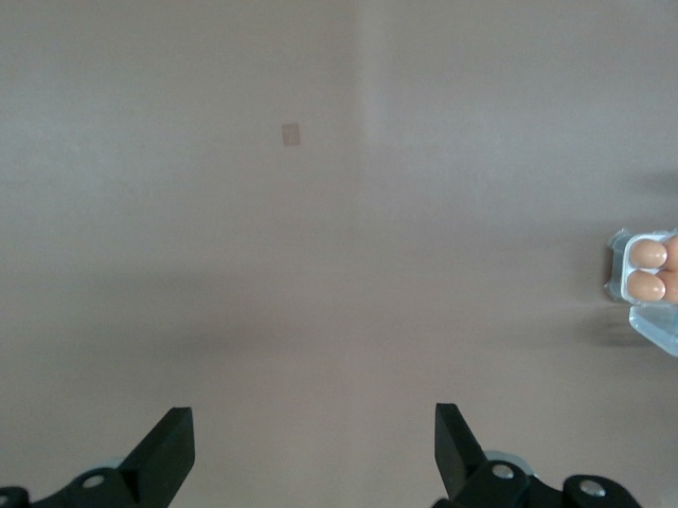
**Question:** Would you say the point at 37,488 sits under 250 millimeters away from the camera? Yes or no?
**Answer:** no

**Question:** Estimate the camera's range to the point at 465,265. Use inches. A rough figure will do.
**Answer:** 24 inches

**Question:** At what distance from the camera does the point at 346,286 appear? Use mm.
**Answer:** 599 millimeters

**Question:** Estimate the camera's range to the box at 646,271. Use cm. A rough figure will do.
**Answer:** 58 centimeters

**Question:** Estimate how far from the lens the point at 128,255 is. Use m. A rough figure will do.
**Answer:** 0.58 meters

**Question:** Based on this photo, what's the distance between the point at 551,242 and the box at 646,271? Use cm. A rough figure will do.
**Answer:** 13 centimeters

